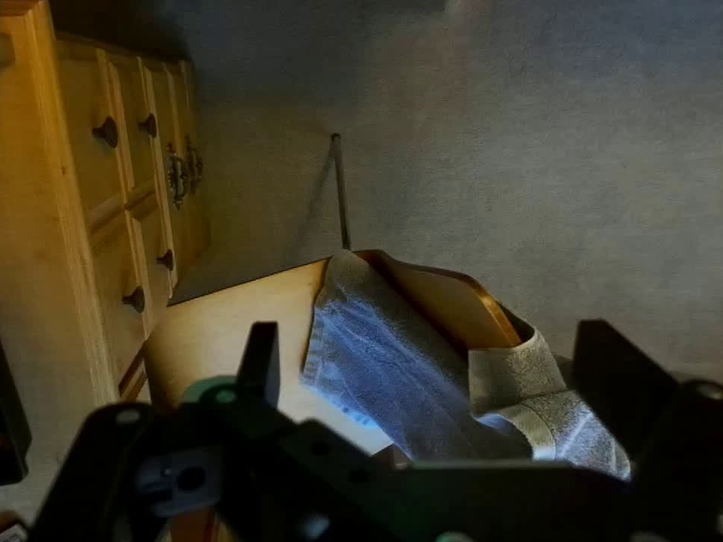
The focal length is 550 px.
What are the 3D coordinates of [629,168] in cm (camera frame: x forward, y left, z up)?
(126.6, -59.1, 22.6)

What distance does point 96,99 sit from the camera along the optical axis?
560 mm

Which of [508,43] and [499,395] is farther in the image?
[508,43]

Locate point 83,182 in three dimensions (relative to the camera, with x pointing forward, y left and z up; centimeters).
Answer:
(50.7, 26.2, 8.4)

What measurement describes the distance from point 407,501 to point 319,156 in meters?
1.151

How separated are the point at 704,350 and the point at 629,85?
2.228ft

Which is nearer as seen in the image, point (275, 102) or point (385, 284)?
point (385, 284)

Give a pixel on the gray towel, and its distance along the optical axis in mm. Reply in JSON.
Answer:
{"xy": [375, 369], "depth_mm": 834}

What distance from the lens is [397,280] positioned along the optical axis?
72.9 cm

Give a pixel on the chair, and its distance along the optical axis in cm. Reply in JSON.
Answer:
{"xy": [442, 297], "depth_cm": 59.0}

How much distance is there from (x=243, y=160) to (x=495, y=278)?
0.633m

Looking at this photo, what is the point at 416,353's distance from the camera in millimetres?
674

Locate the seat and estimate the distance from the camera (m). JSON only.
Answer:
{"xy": [232, 319], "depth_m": 0.887}

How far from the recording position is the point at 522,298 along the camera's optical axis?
1.331 m

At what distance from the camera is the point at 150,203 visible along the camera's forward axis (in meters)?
0.733

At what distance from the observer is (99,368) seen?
1.767 feet

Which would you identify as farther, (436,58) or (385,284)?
(436,58)

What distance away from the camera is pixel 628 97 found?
122.0cm

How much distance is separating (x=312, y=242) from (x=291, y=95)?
31.7 centimetres

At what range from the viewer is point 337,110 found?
1.164 meters
